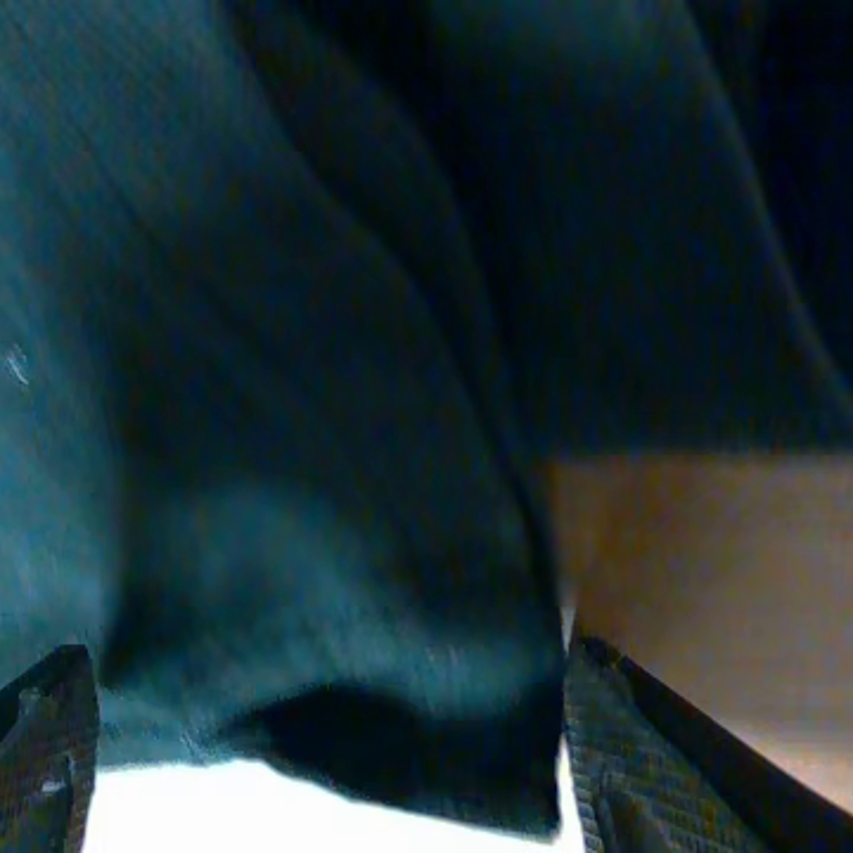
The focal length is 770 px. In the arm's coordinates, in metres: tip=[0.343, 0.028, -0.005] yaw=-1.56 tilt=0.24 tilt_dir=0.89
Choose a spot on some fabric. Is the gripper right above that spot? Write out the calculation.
Fabric: at (112, 306)
Going straight down, the gripper lands at: (333, 672)
Error right in the picture ≈ -0.027 m
Error up in the picture ≈ 0.047 m
Picture right, in the arm's axes = (cos(yaw), sin(yaw)) = (cos(-1.56), sin(-1.56)) = (0.011, -1.000)
Picture up, in the arm's axes = (-sin(yaw), cos(yaw)) = (1.000, 0.011)
Move = error right × picture right + error up × picture up = -0.027 × (0.011, -1.000) + 0.047 × (1.000, 0.011) = (0.047, 0.028) m
Goal = tip + move = (0.343, 0.028) + (0.047, 0.028) = (0.390, 0.056) m
Length of the move = √(0.047² + 0.028²) = 0.055 m
Lined up (within 0.02 m)? 0.055 ≥ 0.02, so no
